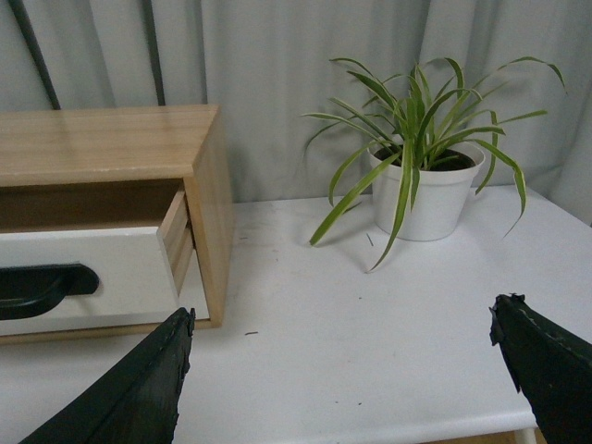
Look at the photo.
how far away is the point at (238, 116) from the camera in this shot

About 63.5 centimeters

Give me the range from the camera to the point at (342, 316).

About 46.4 centimeters

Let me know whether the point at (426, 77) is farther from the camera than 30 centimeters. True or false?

True

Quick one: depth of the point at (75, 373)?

About 39.6 centimeters

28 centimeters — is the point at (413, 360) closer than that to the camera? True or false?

False

